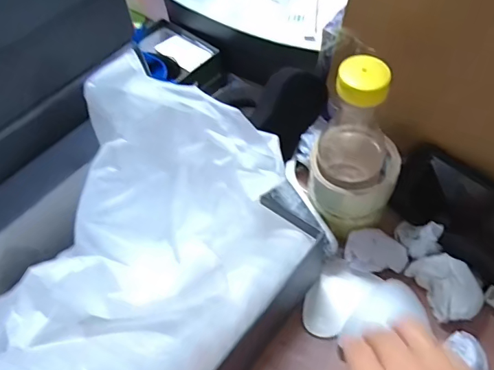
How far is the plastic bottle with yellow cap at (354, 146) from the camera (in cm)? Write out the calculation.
Endpoints: (387, 64), (333, 234)
Physical size: about 16.1 cm
Size in pixels = sqrt((387 - 333)^2 + (234 - 64)^2) = 178 px
Focal length: about 440 px
Depth = focal length * physical size / size in pixels = 440 * 16.1 / 178 = 39.8 cm
